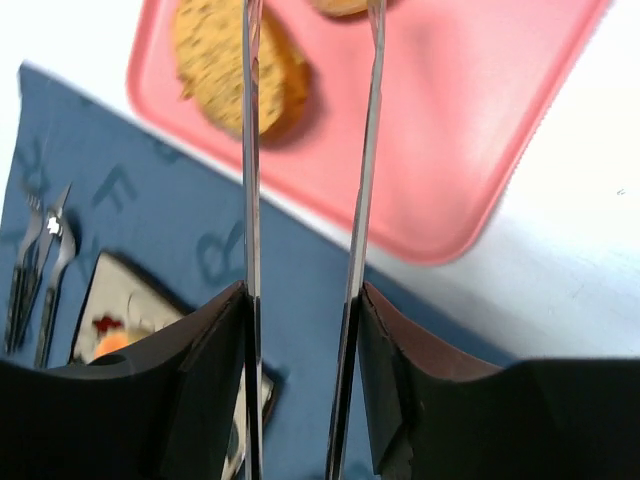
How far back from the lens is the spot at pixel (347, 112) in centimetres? About 25.8 cm.
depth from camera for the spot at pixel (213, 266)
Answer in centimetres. 32.0 cm from the camera.
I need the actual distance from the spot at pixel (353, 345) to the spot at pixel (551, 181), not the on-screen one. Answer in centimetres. About 15.9 cm apart.
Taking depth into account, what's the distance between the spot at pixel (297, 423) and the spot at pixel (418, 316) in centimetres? I get 13.4 cm.
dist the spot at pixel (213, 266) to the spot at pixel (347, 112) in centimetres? Close to 16.1 cm.
